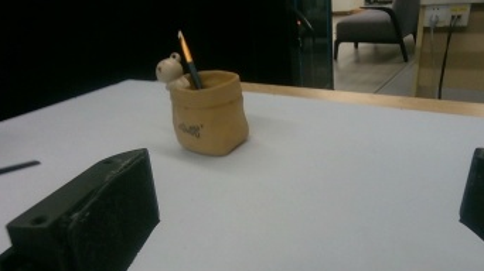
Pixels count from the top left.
<question>what is distance of the tan cup located at (208, 116) to the camera</question>
<answer>About 31.6 centimeters</answer>
<question>I'd like to know the width of the tan cup located at (208, 116).</question>
<answer>About 7.6 centimeters</answer>
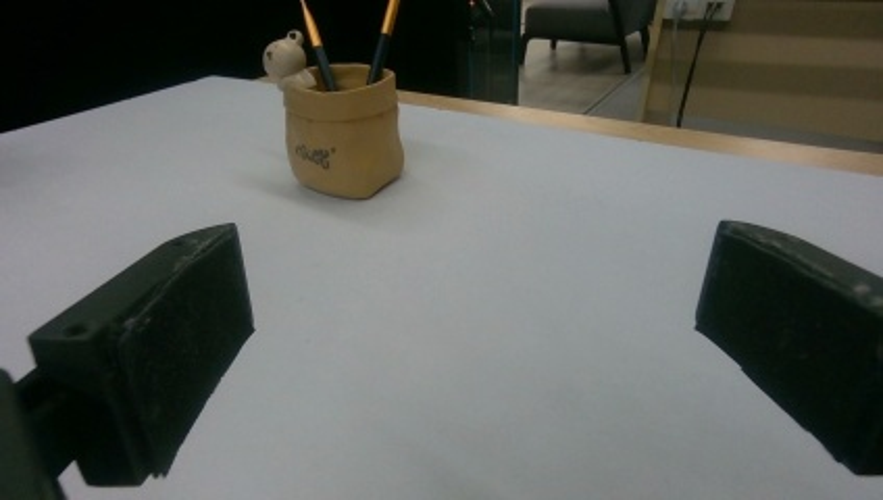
<question>what is distance of the pen located at (313, 36) to the camera</question>
<answer>About 32.7 centimeters</answer>
<question>I'd like to know the width of the cup located at (342, 123).</question>
<answer>About 7.8 centimeters</answer>
